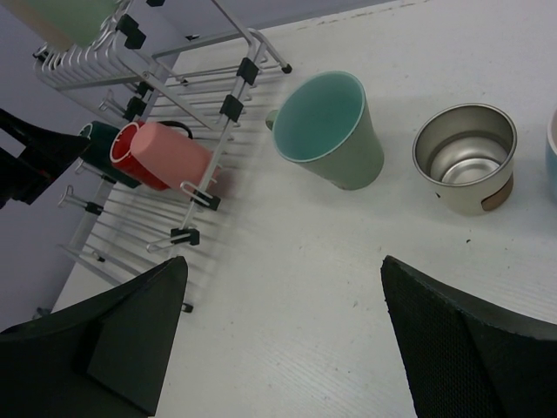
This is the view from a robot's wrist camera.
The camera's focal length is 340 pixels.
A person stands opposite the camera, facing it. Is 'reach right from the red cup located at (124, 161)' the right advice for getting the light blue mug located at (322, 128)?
no

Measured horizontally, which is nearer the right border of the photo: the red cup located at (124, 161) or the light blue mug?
the light blue mug

